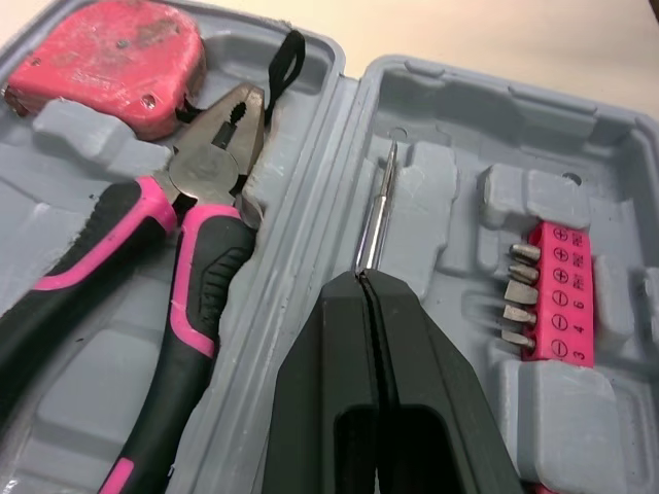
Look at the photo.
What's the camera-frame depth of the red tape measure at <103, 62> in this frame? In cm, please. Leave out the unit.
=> 15.0
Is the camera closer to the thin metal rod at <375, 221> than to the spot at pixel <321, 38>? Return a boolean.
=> true
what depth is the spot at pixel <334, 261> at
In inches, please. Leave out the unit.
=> 4.8
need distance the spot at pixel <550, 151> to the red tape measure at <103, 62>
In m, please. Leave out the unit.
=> 0.173
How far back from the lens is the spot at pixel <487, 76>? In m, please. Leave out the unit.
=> 0.153
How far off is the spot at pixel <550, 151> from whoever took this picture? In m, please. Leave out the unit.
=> 0.156
